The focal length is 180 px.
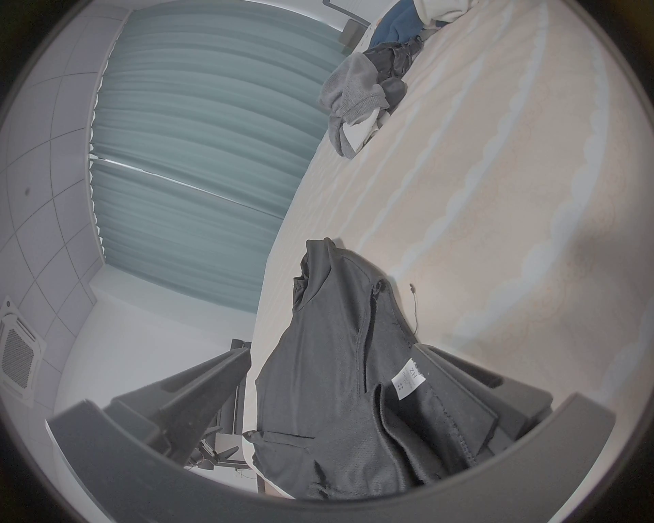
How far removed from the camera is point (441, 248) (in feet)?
0.41

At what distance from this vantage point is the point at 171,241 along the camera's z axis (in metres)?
1.58

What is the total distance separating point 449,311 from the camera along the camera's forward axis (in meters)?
0.10

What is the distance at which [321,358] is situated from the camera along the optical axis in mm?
225

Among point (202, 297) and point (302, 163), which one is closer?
point (302, 163)

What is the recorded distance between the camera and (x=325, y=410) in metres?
0.17

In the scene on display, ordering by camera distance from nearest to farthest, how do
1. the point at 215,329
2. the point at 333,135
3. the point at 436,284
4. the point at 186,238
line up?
the point at 436,284, the point at 333,135, the point at 186,238, the point at 215,329

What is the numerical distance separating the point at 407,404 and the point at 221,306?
9.055ft

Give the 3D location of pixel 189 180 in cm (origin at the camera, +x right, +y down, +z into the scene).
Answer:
(-126.1, -73.8, 127.5)

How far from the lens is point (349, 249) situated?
0.835ft

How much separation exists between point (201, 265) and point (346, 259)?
7.290 ft

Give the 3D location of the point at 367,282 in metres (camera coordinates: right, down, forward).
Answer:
(0.043, 0.023, 0.185)

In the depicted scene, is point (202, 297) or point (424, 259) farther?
point (202, 297)

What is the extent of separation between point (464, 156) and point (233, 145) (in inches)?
64.82

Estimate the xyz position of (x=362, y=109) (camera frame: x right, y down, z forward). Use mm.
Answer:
(63, -266, 246)

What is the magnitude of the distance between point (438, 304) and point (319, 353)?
0.595 feet

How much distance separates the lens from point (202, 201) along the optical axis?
1.43m

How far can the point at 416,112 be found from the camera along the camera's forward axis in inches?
7.42

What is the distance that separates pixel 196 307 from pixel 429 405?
2.79 metres

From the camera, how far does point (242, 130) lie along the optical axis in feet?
3.72

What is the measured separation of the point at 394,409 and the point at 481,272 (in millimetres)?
116

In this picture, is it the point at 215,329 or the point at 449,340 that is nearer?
the point at 449,340

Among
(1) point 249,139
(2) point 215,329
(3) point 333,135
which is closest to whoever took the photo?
(3) point 333,135
